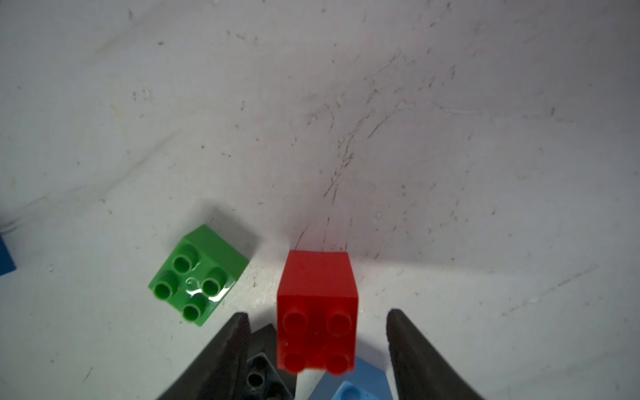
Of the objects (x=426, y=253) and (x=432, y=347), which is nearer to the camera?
(x=432, y=347)

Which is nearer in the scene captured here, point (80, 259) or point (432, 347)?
point (432, 347)

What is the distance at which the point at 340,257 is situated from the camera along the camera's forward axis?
11.9 cm

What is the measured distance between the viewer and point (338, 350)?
87 mm

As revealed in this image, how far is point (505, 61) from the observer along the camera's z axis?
0.107 meters

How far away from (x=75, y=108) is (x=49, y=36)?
0.105ft

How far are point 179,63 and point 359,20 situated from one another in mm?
89

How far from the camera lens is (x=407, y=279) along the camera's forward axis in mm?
126

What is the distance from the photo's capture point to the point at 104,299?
0.132 meters

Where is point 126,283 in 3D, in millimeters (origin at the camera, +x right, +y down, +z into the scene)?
(-110, 47, 130)

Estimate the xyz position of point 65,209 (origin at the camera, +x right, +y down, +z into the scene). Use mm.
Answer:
(-137, 7, 123)

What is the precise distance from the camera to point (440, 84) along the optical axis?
0.358 feet

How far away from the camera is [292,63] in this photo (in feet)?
0.357

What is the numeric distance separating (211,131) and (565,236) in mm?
194

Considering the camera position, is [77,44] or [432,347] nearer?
[432,347]

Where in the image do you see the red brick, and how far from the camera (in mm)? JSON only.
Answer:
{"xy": [316, 312], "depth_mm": 87}

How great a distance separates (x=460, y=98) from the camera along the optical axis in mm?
110

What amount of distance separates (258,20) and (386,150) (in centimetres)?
8.4
